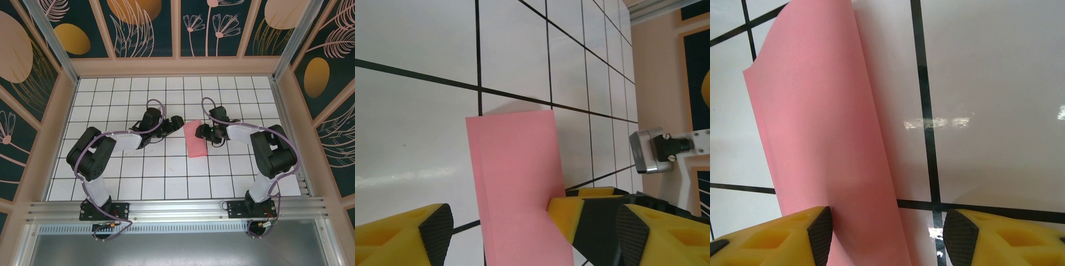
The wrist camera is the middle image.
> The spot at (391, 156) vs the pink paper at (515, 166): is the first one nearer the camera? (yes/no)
Yes.
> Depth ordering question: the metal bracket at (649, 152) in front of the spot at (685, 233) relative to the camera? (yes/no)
No.
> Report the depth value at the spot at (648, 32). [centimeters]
61 cm.
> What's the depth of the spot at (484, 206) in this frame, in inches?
6 in.
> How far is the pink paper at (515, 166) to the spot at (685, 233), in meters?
0.13 m.
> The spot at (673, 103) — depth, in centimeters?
57 cm.
